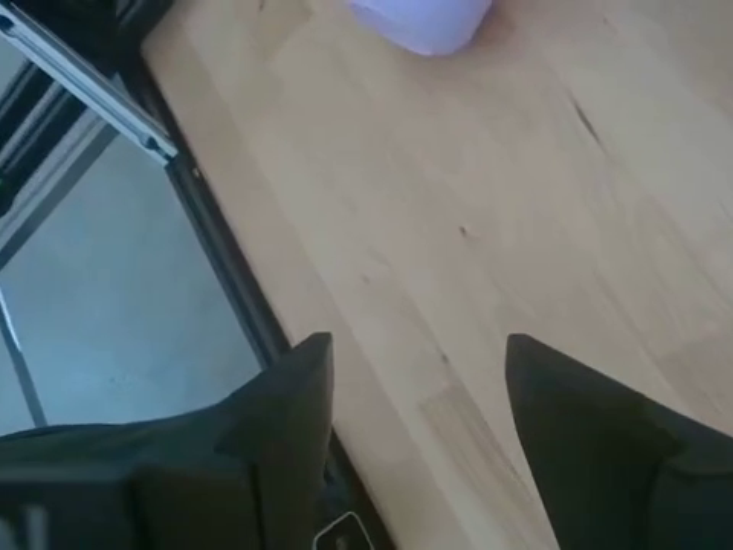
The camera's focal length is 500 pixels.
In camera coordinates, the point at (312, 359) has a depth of 8.4 cm.
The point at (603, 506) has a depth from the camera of 6.8 cm.
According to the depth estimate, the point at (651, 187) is 24.2 cm from the camera.
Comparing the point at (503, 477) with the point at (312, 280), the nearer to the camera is the point at (503, 477).
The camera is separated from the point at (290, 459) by 6.4 cm.
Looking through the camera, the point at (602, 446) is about 6.8 cm away.
